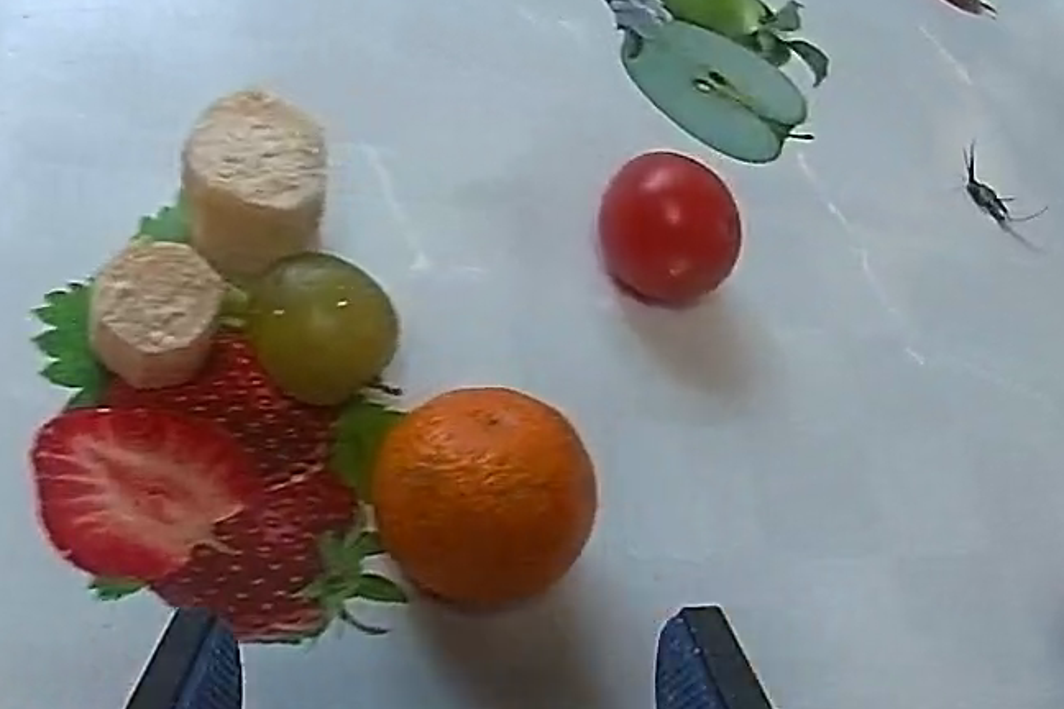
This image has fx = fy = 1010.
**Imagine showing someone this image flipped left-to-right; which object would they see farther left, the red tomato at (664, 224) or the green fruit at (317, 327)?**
the red tomato

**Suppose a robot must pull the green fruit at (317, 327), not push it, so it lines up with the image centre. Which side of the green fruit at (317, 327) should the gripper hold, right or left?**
right

